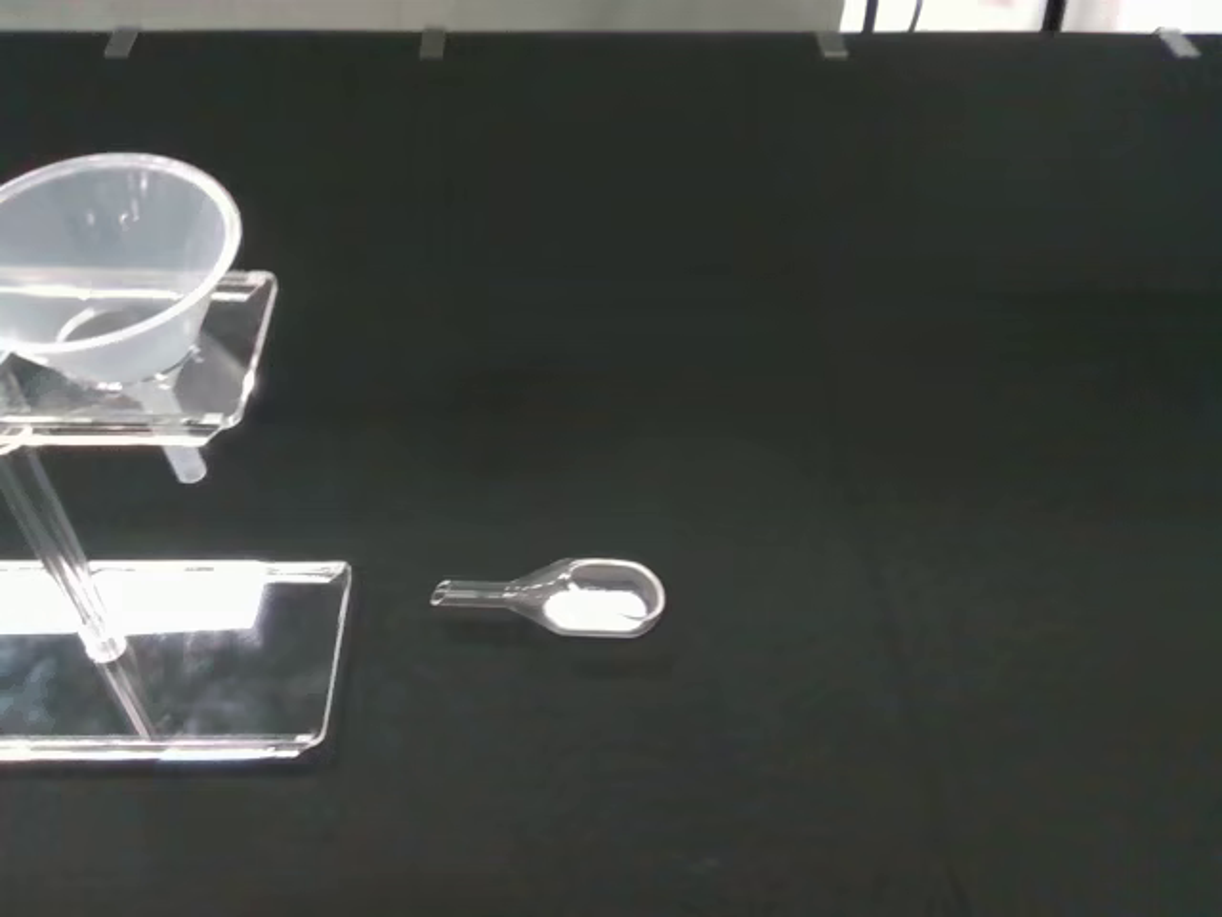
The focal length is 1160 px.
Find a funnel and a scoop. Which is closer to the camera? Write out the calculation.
Funnel: pixel (113, 258), depth ≈ 38.2 cm
Scoop: pixel (571, 598), depth ≈ 54.0 cm
Compare the depths: 38.2 < 54.0
Closer to the camera: funnel
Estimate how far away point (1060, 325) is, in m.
0.702
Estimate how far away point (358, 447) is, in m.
0.611
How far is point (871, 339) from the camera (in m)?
0.687
